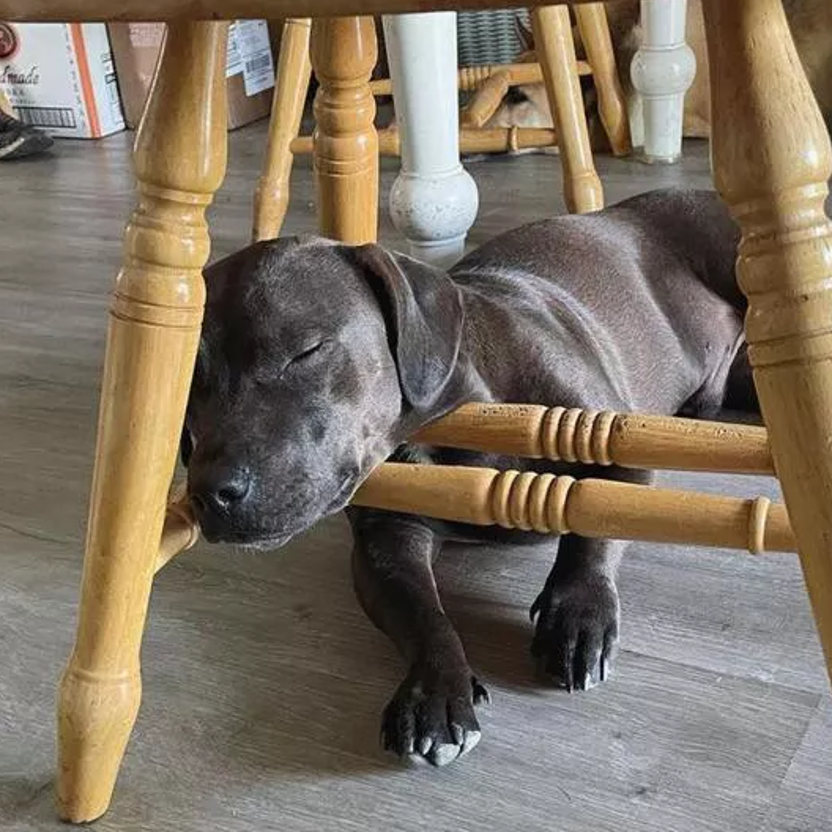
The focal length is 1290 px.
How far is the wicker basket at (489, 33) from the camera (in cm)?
276.8
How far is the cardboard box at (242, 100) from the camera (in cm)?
292.6
